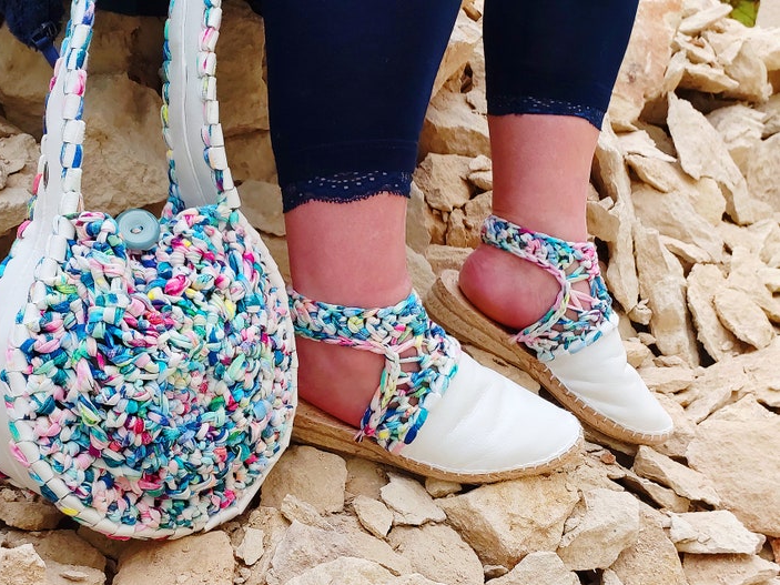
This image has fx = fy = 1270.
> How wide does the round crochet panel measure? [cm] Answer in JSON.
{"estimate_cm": 22.9}
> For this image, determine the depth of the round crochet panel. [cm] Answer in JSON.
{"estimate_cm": 85.5}
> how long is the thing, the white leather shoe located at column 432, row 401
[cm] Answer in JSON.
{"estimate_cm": 24.7}
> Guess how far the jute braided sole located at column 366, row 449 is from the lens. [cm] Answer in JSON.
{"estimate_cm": 105.9}
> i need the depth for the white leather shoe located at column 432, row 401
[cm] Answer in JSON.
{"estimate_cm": 103.1}
